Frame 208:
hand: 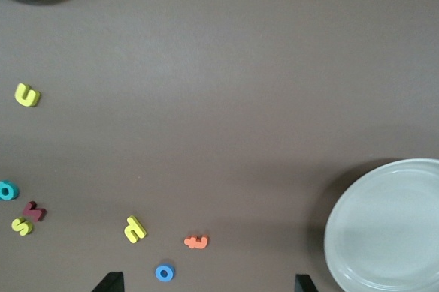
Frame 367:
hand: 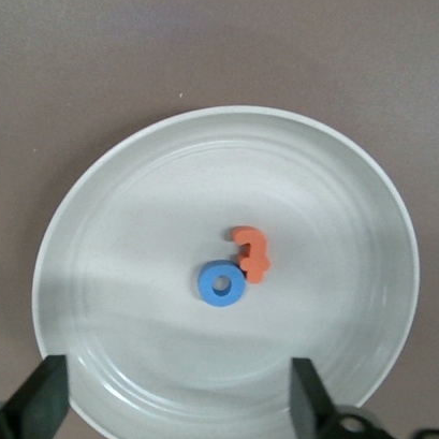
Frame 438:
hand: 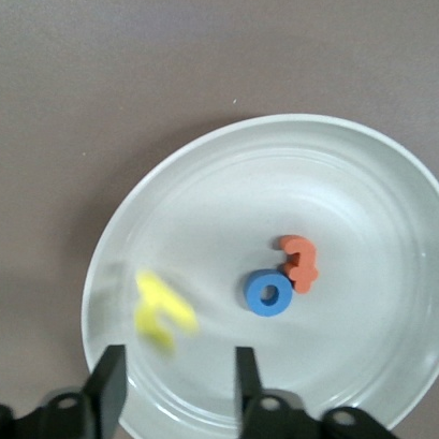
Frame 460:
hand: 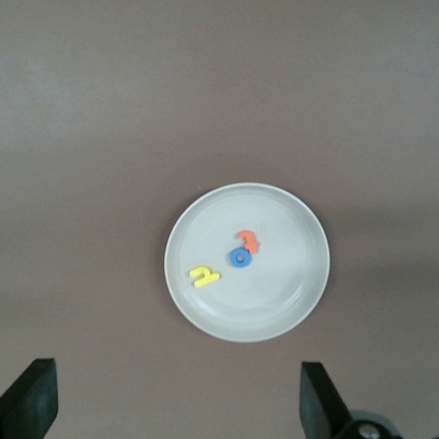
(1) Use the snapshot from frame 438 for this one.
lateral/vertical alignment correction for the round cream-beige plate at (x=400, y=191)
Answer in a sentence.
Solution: The gripper is lined up with the round cream-beige plate at (x=400, y=191) once it moves 4.3 inches to the right and 2.7 inches up.
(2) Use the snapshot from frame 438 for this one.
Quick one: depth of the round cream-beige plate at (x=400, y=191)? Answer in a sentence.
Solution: From the lens, the round cream-beige plate at (x=400, y=191) is about 8.3 inches away.
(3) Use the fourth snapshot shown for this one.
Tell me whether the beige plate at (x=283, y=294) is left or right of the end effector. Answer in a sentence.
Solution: To grasp the beige plate at (x=283, y=294), the jaws have to slide right.
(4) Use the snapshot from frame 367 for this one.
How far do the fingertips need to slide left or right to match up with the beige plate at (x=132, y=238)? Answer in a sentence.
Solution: The left-right offset of the beige plate at (x=132, y=238) with respect to the end effector is 1.1 inches to the left.
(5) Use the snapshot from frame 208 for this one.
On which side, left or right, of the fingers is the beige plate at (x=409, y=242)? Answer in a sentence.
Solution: In the photo, the beige plate at (x=409, y=242) is found to the right of the gripper.
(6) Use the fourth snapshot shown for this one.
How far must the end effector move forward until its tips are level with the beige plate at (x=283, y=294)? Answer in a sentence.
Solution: The approach depth from the fingertips to the beige plate at (x=283, y=294) is about 14.0 inches.
